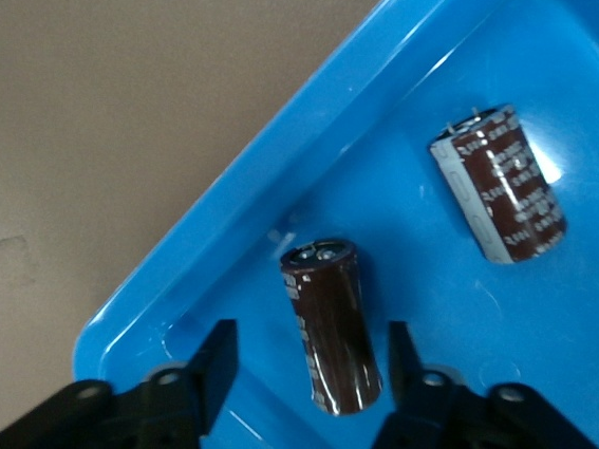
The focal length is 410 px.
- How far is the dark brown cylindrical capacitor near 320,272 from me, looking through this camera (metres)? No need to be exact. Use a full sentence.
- The dark brown cylindrical capacitor near 320,272 sits 0.14 m from the camera.
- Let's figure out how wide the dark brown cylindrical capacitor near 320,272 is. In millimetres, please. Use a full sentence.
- Side to side, the width of the dark brown cylindrical capacitor near 320,272 is about 23 mm.
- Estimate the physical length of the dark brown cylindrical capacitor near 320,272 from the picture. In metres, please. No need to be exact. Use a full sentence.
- In the real world, the longest dimension of the dark brown cylindrical capacitor near 320,272 is about 0.06 m.
